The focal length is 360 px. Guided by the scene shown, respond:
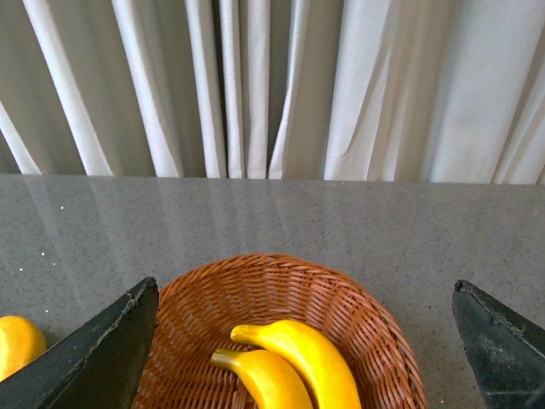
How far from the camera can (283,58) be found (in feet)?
1.742

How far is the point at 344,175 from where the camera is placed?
2.040 ft

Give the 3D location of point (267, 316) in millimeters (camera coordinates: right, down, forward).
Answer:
(-5, 116, 365)

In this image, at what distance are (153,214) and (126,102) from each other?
21.9 cm

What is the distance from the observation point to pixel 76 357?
6.7cm

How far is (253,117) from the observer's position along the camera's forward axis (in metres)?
0.569

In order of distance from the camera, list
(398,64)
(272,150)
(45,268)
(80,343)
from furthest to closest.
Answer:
(272,150)
(398,64)
(45,268)
(80,343)

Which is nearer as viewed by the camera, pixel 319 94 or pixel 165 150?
pixel 319 94

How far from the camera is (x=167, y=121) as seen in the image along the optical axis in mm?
606

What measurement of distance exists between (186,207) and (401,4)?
418 millimetres

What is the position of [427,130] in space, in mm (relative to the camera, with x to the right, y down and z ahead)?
(260, -124, 594)

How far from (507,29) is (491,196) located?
0.832 ft

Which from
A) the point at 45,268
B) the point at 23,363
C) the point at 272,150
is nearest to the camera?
the point at 23,363

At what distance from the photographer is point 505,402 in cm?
7.9

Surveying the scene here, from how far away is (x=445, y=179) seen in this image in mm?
617

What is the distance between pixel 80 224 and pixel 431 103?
22.79 inches

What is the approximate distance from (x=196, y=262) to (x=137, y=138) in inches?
12.62

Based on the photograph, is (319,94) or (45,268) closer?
(45,268)

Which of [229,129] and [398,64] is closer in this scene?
[398,64]

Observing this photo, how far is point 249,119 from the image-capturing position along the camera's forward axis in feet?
1.895

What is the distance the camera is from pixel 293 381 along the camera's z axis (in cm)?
26.5

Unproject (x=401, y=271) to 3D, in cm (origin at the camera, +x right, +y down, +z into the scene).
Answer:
(16.1, 8.4, 43.9)

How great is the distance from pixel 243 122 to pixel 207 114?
0.059 m
